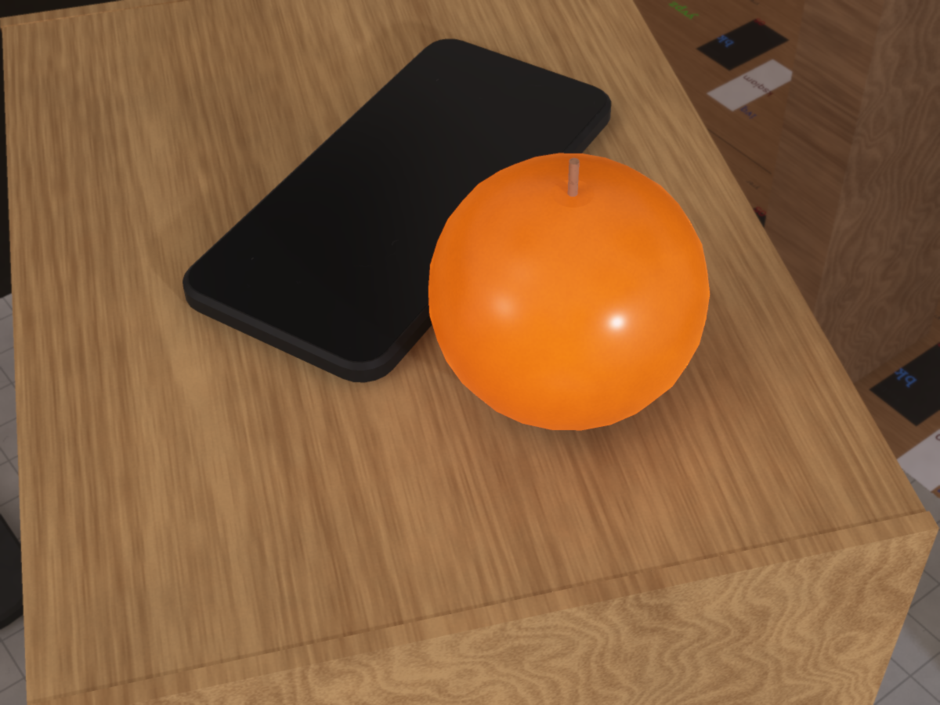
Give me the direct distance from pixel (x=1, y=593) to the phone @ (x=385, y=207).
394 mm

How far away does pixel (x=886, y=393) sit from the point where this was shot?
2025 mm

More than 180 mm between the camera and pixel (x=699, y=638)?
yep

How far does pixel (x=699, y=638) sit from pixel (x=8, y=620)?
458 mm

